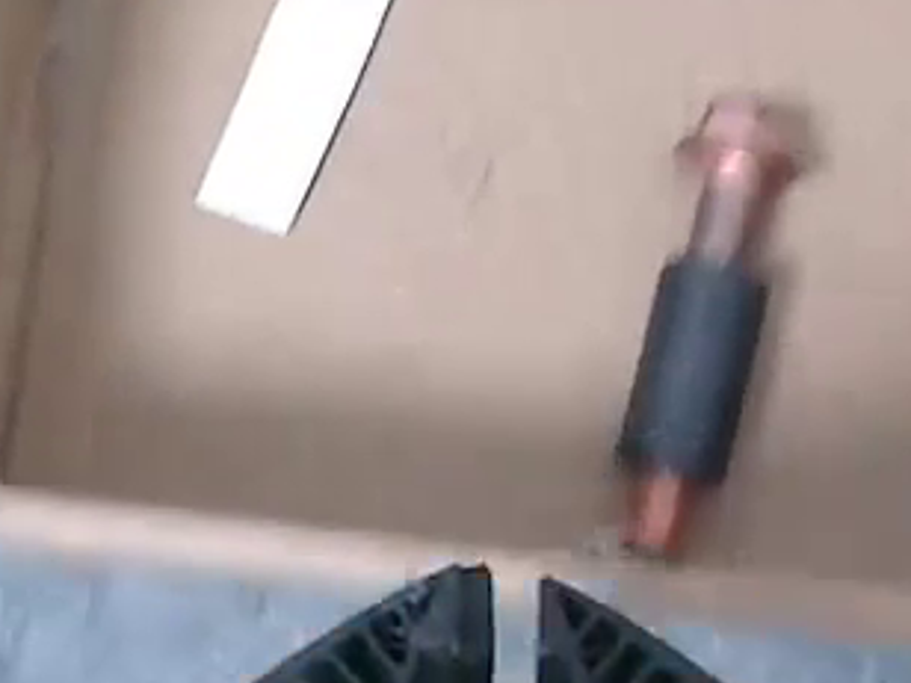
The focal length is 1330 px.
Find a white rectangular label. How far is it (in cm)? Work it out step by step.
Location: (303, 125)
Opposite edges: (251, 65), (346, 106)
Span in pixels = sqrt((346 - 251)^2 + (106 - 65)^2) = 103 px
Real span ≈ 1.8 cm
Distance = focal length * real span / span in pixels = 1330 * 1.8 / 103 = 23.2 cm
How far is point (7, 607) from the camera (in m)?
0.220
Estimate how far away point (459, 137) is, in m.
0.231
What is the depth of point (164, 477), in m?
0.221
